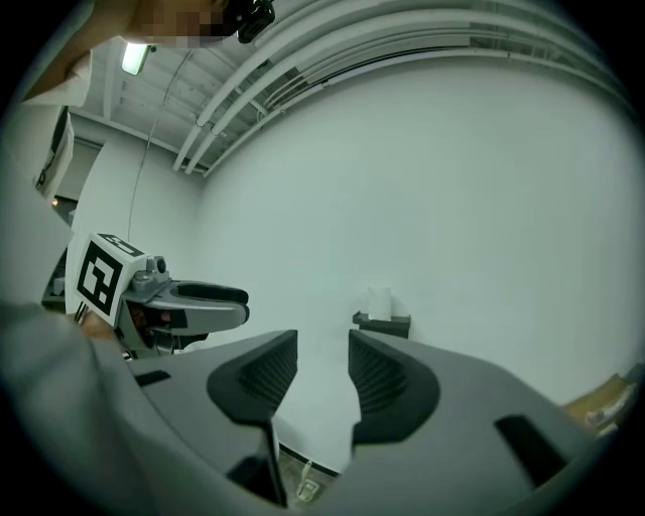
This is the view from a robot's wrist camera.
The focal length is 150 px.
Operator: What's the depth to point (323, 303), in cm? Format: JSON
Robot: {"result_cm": 56.9}
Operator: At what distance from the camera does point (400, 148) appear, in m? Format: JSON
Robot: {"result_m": 0.492}
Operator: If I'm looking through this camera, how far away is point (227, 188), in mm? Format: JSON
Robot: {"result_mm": 1199}
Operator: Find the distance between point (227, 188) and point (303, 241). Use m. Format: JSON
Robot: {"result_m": 1.111}
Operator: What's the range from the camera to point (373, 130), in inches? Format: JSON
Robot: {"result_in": 22.0}
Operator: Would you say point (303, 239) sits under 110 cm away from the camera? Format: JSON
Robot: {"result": true}
